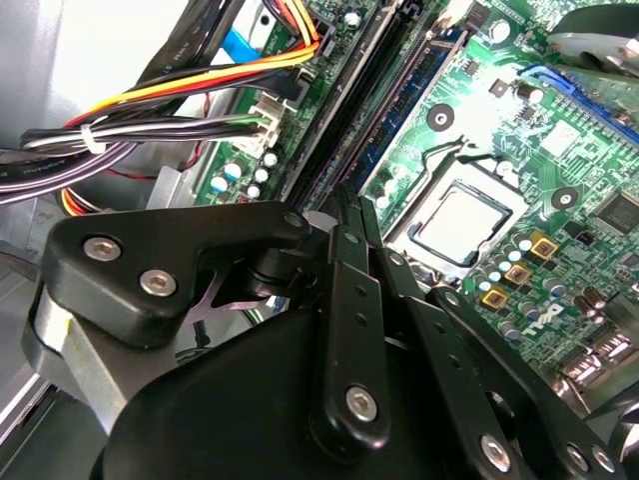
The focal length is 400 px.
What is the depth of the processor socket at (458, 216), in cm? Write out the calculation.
True size ~ 6.0 cm
Edges: (430, 267), (491, 160)
Size in the image = sqrt((491 - 430)**2 + (267 - 160)**2) = 123 px
Depth = focal length * true size / size in the image = 400 * 6.0 / 123 = 19.5 cm
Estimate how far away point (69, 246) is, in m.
0.07
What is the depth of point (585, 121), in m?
0.17
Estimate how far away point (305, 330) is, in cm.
8.6
